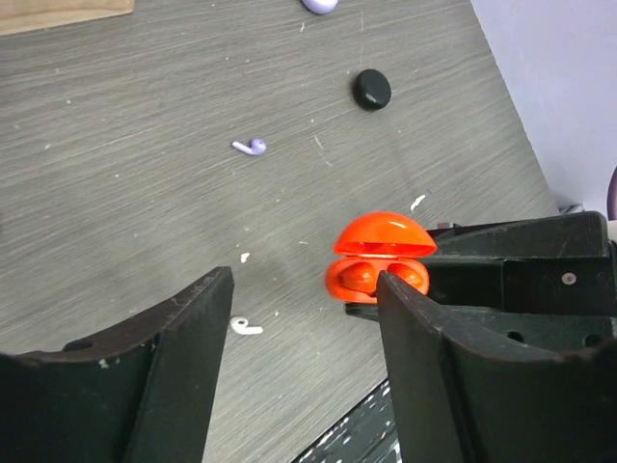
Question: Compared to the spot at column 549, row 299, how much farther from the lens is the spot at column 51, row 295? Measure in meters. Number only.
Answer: 0.093

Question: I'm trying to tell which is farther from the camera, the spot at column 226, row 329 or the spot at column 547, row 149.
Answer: spot at column 547, row 149

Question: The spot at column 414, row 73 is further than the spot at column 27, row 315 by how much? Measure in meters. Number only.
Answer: 0.226

